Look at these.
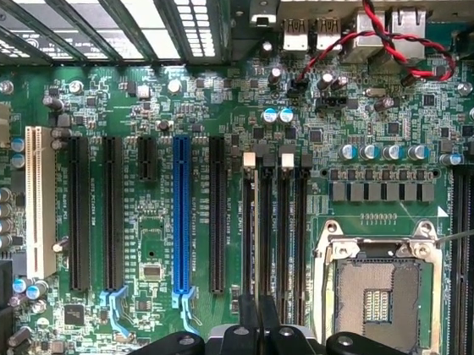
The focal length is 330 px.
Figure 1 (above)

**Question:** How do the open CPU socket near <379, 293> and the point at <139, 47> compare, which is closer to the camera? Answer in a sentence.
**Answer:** In the comparison between the open CPU socket near <379, 293> and the point at <139, 47>, the closer to the camera is the point at <139, 47>.

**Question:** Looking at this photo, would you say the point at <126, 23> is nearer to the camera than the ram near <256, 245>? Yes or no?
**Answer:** Yes

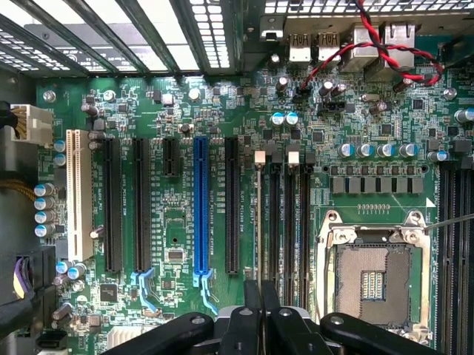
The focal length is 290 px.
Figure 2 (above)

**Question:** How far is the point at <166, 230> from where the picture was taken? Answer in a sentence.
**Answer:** Measured from the camera, the point at <166, 230> is 20.1 cm away.

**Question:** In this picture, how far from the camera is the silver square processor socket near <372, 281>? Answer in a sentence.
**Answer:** The z-distance from the camera to the silver square processor socket near <372, 281> is 19.7 cm.

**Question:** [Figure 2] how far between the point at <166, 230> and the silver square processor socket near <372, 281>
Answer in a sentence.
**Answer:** The distance separating the point at <166, 230> and the silver square processor socket near <372, 281> is roughly 14.5 cm.

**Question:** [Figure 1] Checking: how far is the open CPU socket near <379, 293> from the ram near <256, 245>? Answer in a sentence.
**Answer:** The real-world distance between the open CPU socket near <379, 293> and the ram near <256, 245> is approximately 7.9 cm.

